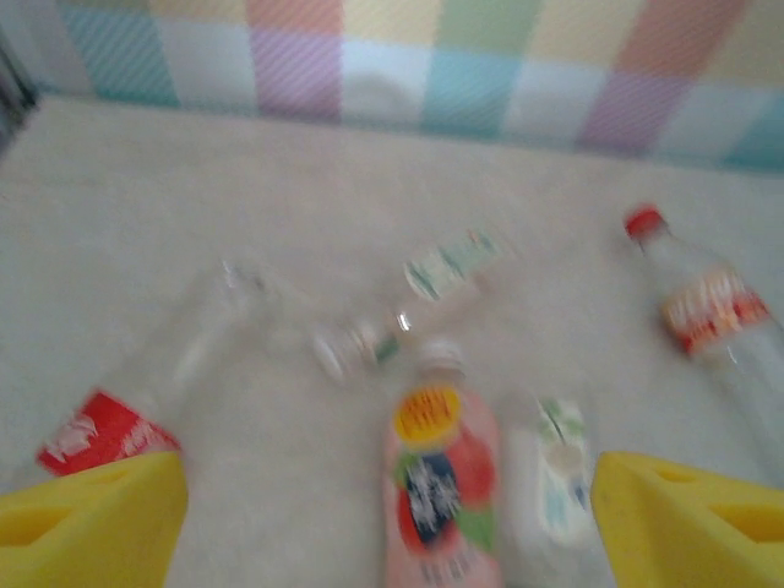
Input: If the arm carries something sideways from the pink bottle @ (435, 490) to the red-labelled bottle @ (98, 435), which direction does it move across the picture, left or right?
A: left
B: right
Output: A
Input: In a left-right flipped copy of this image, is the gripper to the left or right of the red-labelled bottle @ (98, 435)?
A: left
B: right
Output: A
